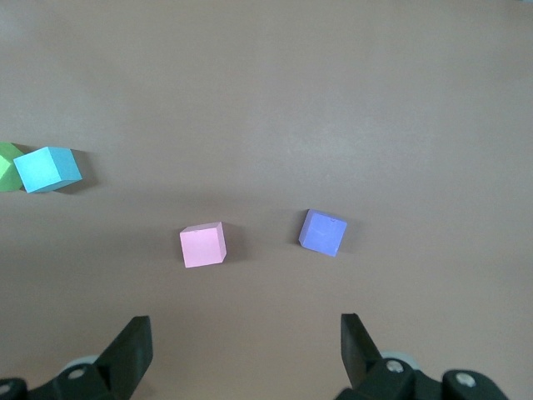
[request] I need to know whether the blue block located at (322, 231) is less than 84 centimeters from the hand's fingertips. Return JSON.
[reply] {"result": true}
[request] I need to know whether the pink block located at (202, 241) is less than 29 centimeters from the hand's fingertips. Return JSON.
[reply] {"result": false}
